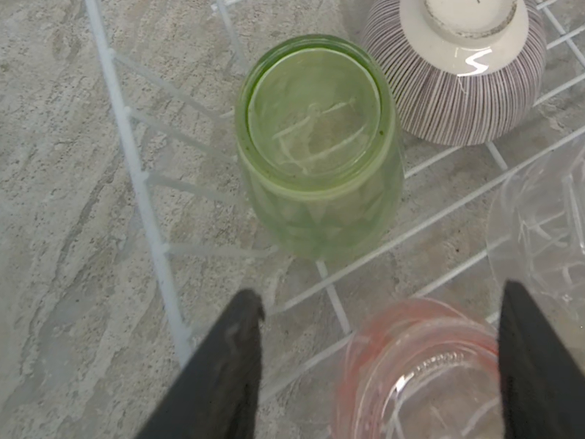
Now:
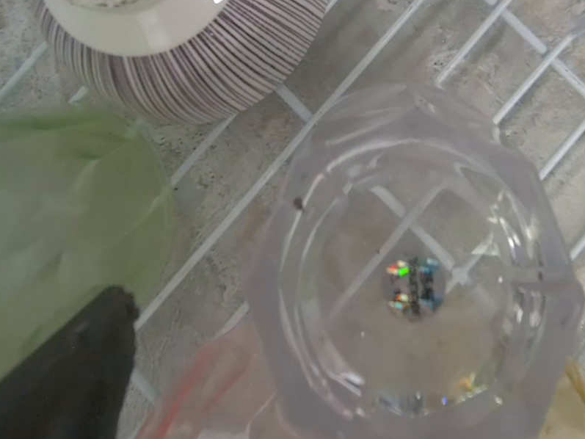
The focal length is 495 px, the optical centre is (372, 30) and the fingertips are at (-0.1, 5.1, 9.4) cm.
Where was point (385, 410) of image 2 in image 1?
out of view
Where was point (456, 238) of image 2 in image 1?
out of view
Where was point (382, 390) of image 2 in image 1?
out of view
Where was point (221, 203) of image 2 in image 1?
[411, 216]
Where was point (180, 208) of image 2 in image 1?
[394, 202]
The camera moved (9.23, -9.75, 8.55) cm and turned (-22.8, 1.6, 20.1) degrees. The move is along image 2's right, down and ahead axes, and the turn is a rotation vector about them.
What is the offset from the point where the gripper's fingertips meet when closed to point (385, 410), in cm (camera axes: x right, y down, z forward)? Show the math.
Same point in image 1: out of view, so can't triangulate
Estimated depth ≈ 9.9 cm
Right of the camera ≈ 0.3 cm
Down from the camera ≈ 7.1 cm
Offset = (right, down, depth) − fingertips = (0.3, 7.1, 9.9) − (-0.1, 5.1, 9.4) = (0.4, 2.0, 0.5) cm
Between the fingers? no
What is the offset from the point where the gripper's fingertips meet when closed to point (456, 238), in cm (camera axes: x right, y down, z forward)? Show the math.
Same point in image 1: out of view, so can't triangulate
Estimated depth ≈ 10.2 cm
Right of the camera ≈ 1.7 cm
Down from the camera ≈ 4.0 cm
Offset = (right, down, depth) − fingertips = (1.7, 4.0, 10.2) − (-0.1, 5.1, 9.4) = (1.8, -1.1, 0.8) cm
Between the fingers? maybe
